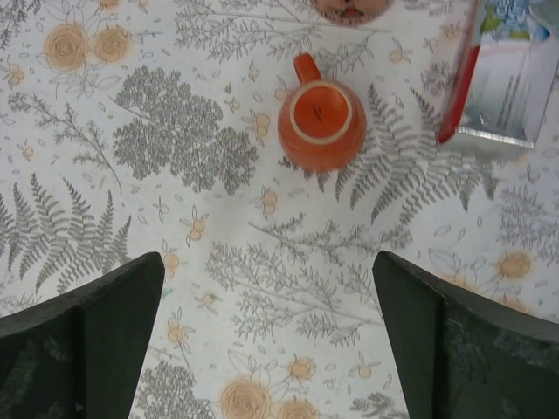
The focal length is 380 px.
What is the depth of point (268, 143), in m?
0.291
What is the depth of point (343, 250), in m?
0.285
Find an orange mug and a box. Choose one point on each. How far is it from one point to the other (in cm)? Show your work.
Orange mug: pixel (321, 124), depth ≈ 23.3 cm
Box: pixel (517, 30), depth ≈ 22.5 cm
Gap across the image ≈ 13.0 cm
Depth gap = 23.3 − 22.5 = 0.8 cm
Distance = √(gap across the image² + depth gap²) = √(13.0² + 0.8²) = 13.0 cm
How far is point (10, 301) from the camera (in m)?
0.327
